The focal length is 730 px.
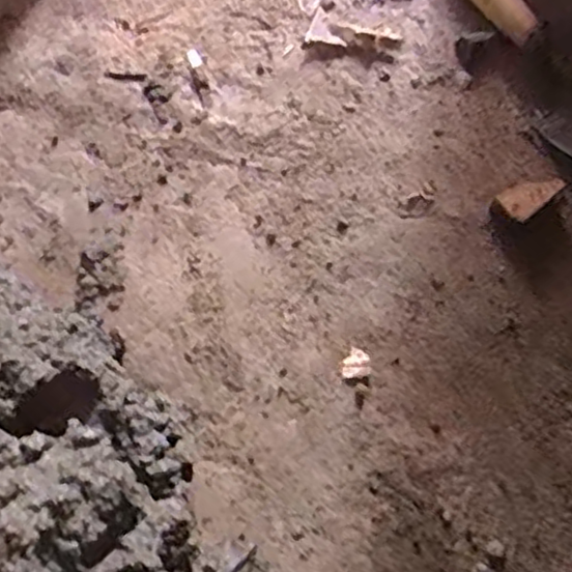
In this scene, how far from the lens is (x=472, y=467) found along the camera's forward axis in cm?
54.6

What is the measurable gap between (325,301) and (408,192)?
0.119m

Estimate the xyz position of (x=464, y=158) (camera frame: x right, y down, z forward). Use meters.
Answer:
(0.155, -0.111, 0.624)

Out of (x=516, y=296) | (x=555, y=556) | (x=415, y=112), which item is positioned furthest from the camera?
(x=415, y=112)

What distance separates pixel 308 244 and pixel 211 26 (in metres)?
0.228

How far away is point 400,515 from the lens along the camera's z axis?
1.763ft

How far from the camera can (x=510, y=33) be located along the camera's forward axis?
0.639 m

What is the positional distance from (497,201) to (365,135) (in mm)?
128

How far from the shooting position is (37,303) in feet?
1.879

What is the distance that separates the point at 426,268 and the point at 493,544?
0.214 meters

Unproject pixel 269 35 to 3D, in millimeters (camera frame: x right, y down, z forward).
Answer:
(-15, -228, 660)

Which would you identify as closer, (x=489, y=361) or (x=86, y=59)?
(x=489, y=361)

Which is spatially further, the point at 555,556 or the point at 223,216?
the point at 223,216

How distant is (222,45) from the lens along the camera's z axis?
2.155 feet

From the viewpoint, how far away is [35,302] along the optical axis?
0.572m

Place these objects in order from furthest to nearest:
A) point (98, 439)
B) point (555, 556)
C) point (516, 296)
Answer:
1. point (516, 296)
2. point (555, 556)
3. point (98, 439)

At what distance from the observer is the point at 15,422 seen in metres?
0.461

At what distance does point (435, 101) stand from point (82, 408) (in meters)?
0.392

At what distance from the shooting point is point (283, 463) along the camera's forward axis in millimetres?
551

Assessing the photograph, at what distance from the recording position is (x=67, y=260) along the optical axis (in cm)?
59.2

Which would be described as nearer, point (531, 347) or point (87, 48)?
point (531, 347)

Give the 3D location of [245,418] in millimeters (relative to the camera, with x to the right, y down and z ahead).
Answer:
(-31, 100, 560)

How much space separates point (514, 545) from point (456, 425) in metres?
0.092
